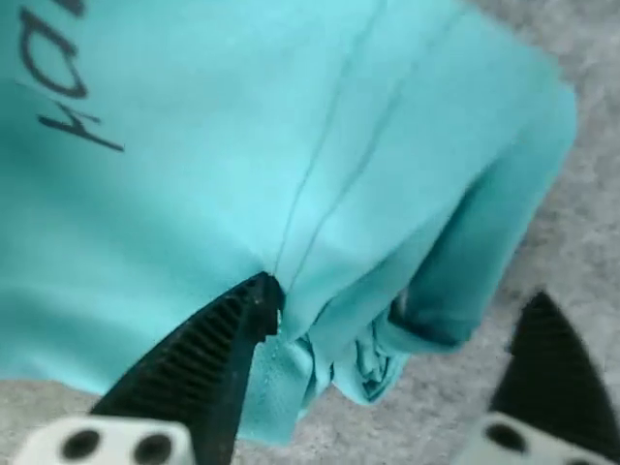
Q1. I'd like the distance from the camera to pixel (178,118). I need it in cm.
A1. About 10.3 cm from the camera.

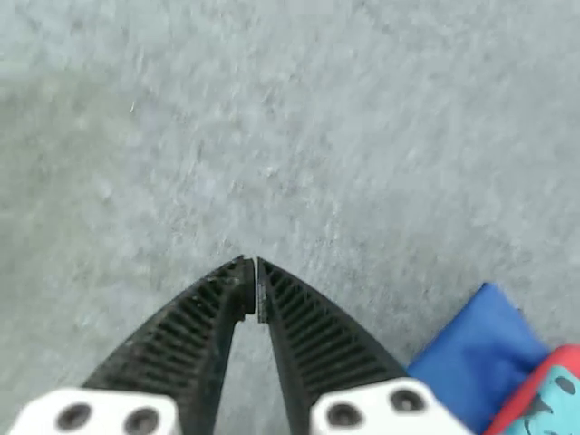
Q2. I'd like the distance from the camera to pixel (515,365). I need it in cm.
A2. About 24.5 cm from the camera.

